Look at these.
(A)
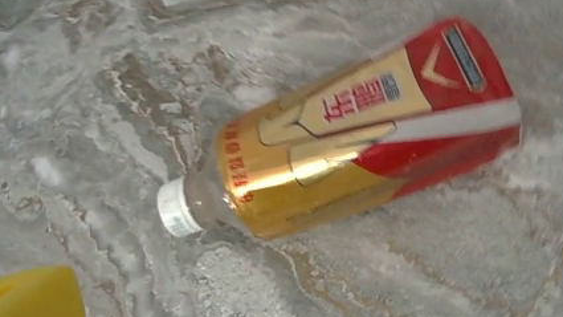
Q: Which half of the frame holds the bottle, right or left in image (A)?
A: Right
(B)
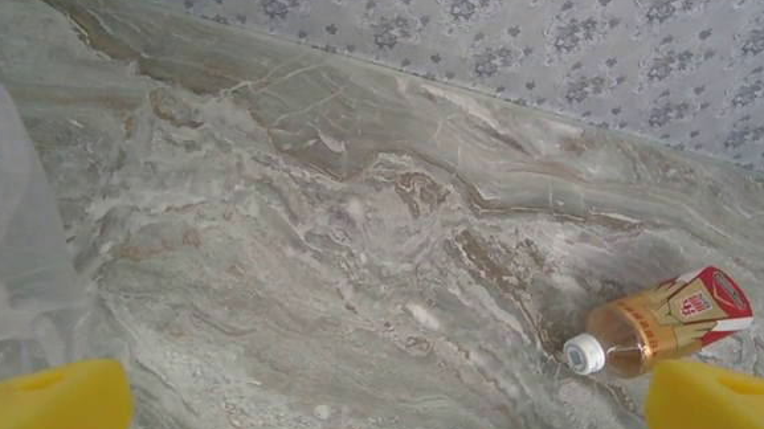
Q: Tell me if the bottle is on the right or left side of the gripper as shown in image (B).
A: Right
